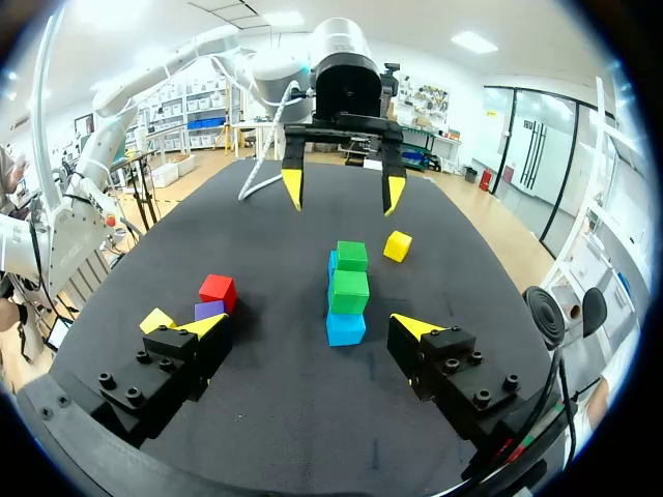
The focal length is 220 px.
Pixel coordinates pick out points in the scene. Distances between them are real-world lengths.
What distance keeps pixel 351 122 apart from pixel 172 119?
5.350 m

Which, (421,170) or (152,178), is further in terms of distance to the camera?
(421,170)

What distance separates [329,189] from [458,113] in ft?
16.348

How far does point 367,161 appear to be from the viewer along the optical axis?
8.353ft

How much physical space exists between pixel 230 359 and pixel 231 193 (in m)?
0.378

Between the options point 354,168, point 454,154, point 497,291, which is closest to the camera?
point 497,291

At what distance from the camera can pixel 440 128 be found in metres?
3.698

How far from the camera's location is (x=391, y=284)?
0.271m

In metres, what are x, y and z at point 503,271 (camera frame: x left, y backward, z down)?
(-0.354, -0.298, 0.059)

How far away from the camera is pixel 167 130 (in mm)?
2342

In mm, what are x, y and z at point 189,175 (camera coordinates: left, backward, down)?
(1864, -2713, -951)

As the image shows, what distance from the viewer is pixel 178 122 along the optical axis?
3.619 meters

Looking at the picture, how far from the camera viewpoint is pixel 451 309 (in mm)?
236

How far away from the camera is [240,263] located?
0.283 meters

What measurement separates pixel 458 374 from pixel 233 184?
1.789 feet

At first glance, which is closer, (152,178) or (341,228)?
(341,228)

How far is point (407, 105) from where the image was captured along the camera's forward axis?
11.643 feet

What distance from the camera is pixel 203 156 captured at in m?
3.525

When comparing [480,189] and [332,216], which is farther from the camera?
[480,189]

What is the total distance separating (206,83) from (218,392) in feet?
16.284

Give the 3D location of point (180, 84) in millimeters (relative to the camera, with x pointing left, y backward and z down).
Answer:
(2917, -3106, -3357)

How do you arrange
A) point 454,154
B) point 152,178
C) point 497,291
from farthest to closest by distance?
point 454,154 → point 152,178 → point 497,291

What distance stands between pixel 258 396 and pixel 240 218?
29.7 cm
